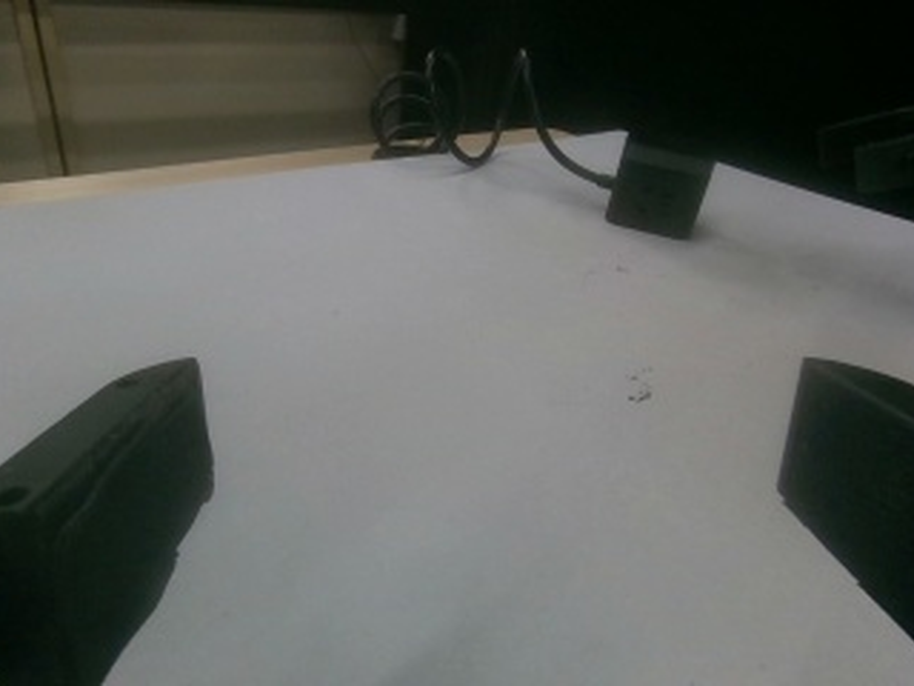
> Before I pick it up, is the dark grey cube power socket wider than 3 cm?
Yep.
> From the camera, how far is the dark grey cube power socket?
41.1 cm.
